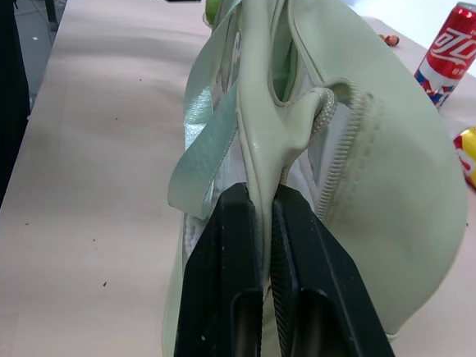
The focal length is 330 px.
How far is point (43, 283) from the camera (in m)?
0.186
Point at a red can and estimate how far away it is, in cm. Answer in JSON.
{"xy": [464, 33], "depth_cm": 39.3}
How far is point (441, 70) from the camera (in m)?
0.425
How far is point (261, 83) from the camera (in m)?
0.099
